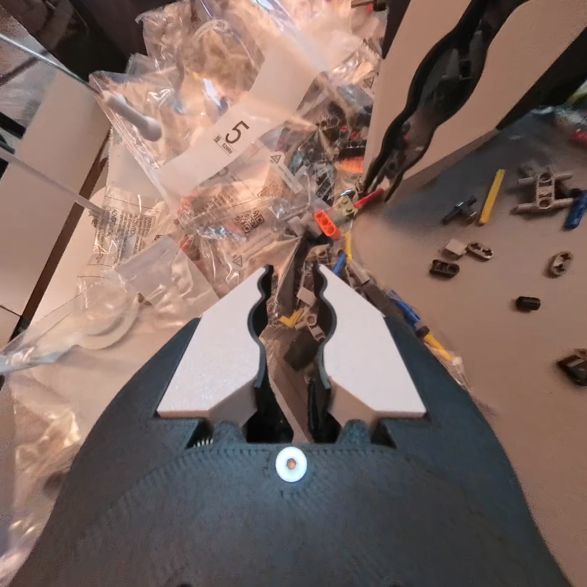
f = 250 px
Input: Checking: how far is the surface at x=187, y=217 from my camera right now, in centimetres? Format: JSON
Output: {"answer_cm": 17.7}
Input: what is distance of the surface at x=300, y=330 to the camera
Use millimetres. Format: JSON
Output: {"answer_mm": 169}
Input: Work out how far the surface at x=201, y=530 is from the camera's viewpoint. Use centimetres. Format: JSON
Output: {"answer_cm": 4.1}
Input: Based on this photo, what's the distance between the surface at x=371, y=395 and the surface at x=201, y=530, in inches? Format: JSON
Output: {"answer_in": 1.8}
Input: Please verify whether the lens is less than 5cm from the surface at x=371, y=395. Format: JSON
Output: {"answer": false}
